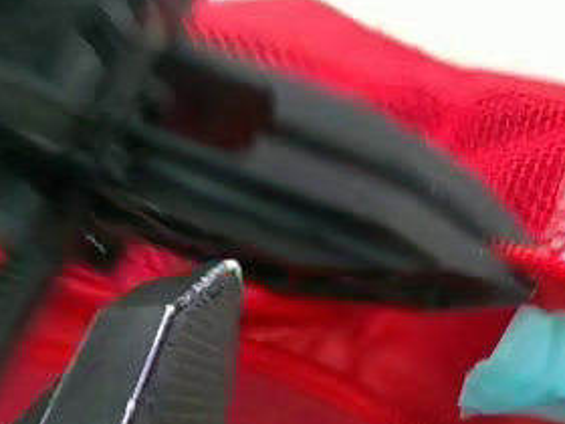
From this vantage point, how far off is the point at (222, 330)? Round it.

From the lens, the point at (222, 330) is about 4 inches away.

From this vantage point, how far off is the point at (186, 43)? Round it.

From the lens, the point at (186, 43) is about 5 inches away.

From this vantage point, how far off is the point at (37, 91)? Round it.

From the lens, the point at (37, 91) is about 5 inches away.

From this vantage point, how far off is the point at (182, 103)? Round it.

From the lens, the point at (182, 103) is about 5 inches away.

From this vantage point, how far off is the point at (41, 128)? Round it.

From the lens, the point at (41, 128) is about 5 inches away.

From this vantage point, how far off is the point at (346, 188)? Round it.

From the lens, the point at (346, 188) is about 5 inches away.

